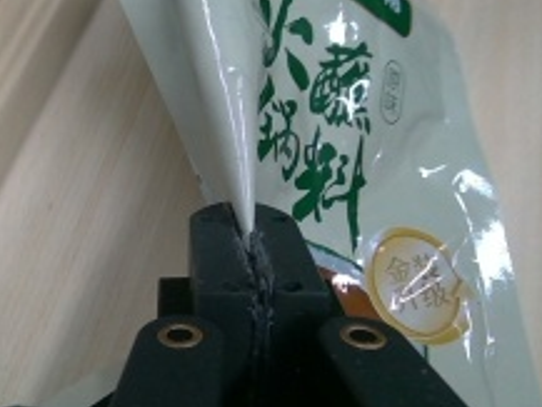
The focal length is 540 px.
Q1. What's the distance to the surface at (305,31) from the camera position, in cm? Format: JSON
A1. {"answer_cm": 12.1}

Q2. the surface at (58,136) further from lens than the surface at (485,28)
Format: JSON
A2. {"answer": false}

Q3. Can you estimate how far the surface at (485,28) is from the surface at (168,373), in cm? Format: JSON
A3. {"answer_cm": 19.0}

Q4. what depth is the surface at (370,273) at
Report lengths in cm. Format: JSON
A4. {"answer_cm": 13.2}

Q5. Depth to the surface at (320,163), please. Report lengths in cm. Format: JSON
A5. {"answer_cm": 12.2}

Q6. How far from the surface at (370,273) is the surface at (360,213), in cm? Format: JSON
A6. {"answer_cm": 1.4}

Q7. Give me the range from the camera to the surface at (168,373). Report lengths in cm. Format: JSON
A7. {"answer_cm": 6.2}

